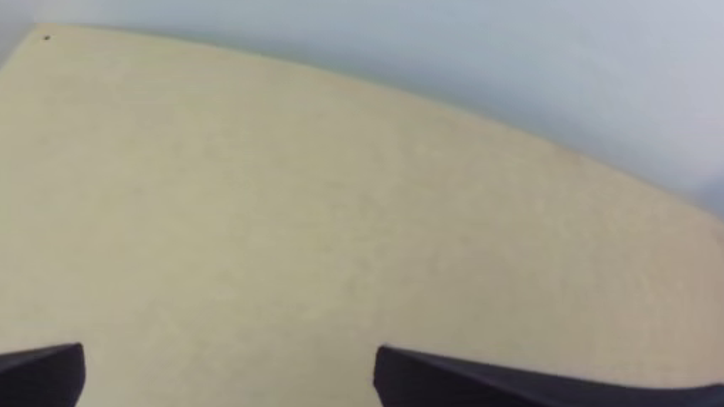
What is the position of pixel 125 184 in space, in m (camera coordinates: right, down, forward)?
(-0.172, -0.016, 0.332)

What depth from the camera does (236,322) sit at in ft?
0.976

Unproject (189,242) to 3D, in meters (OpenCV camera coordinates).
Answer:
(-0.117, 0.027, 0.320)

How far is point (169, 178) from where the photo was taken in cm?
34.6

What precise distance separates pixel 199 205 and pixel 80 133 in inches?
4.87

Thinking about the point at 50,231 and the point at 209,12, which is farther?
the point at 209,12

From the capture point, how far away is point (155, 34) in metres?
0.450

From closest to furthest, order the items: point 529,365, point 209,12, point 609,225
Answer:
point 529,365 < point 209,12 < point 609,225

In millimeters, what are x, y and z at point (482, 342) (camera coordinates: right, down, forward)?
(93, 99, 347)

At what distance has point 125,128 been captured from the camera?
1.188 feet

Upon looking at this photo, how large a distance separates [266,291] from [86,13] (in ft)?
1.140

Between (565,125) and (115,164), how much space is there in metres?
0.492

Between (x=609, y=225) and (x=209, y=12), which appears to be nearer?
(x=209, y=12)

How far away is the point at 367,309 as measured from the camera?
0.333 metres

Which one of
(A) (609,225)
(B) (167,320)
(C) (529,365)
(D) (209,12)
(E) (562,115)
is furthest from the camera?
(E) (562,115)

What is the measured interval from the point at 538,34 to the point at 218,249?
15.00 inches

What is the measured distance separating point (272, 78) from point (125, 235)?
21.4 centimetres

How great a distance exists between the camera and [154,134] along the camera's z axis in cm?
36.7

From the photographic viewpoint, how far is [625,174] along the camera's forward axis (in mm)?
559

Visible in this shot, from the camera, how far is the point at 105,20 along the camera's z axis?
0.429 meters

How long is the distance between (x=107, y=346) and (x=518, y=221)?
0.353 meters

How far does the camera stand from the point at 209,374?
27.1cm

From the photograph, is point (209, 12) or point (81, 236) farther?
point (209, 12)
